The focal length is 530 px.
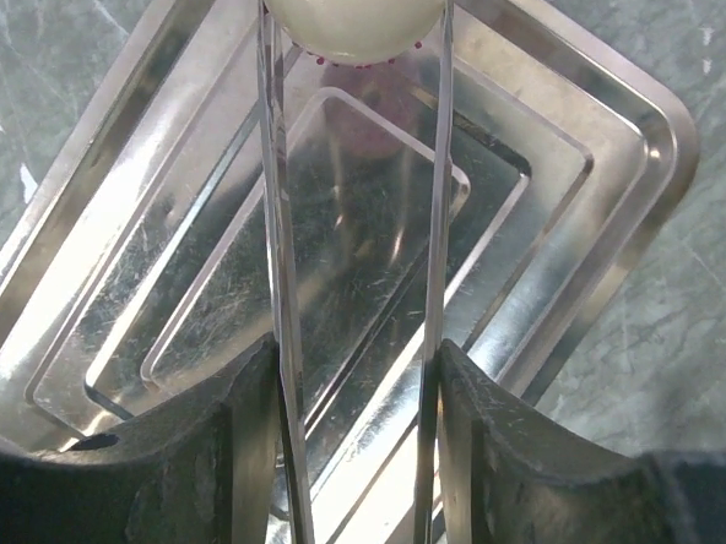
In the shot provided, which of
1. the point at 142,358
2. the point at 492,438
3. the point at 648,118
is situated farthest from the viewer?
the point at 142,358

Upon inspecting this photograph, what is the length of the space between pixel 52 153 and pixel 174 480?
0.854 ft

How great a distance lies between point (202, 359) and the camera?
27.2cm

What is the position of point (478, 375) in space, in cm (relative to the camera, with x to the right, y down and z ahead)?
(2.5, 2.2, 11.0)

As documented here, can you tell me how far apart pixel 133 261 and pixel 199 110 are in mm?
82

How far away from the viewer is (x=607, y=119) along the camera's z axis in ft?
0.838

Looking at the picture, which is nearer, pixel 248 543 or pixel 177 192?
pixel 248 543

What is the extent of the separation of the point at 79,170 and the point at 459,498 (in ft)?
0.822

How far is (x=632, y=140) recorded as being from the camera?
0.255 m

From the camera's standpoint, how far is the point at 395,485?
0.271m

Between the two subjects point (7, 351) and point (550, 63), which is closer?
point (550, 63)

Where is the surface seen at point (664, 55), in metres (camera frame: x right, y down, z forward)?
(0.147, -0.106, 0.253)

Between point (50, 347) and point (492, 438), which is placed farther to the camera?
point (50, 347)

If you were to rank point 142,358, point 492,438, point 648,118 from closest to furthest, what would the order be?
1. point 492,438
2. point 648,118
3. point 142,358

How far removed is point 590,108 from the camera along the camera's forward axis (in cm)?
25.5

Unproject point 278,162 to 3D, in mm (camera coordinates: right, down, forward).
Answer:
(-41, -54, 262)

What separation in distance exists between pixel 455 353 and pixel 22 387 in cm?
25.2

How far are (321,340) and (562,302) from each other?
0.400 ft

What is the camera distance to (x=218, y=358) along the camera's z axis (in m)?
0.271

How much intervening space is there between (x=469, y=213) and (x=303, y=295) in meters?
0.092

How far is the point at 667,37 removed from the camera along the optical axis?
253mm

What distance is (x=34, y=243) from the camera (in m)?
0.267

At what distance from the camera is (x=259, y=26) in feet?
0.805
